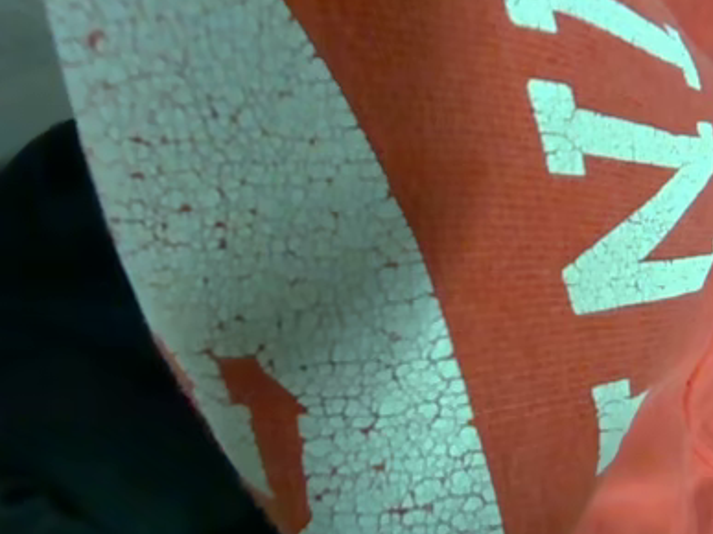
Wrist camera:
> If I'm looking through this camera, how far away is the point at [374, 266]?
about 66 mm
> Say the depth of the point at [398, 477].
about 65 mm
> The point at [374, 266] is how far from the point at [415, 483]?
about 25 mm
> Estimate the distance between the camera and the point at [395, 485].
about 65 mm
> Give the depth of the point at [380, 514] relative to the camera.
about 65 mm
